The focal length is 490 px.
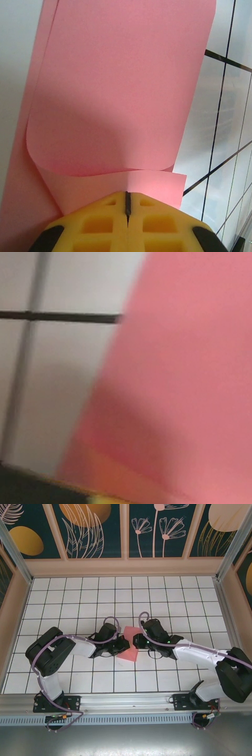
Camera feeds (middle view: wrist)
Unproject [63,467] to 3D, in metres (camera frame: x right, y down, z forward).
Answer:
(-0.025, 0.036, 0.195)

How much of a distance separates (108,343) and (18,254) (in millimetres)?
68

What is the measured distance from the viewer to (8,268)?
230 mm

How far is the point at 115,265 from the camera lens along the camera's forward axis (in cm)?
20.4

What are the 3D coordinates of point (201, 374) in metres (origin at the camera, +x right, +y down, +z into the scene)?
(0.026, -0.001, 0.178)

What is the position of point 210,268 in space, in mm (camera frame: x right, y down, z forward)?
(30, -39, 185)

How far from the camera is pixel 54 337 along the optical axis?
0.689 feet

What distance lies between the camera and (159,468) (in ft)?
0.581

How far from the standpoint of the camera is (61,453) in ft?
0.646

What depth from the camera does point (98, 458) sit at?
0.189 m

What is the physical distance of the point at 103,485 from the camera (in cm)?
18.6

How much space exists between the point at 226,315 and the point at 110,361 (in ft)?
0.154

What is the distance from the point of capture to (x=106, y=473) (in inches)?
7.33

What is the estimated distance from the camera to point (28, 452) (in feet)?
0.670

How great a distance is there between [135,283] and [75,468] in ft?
0.250
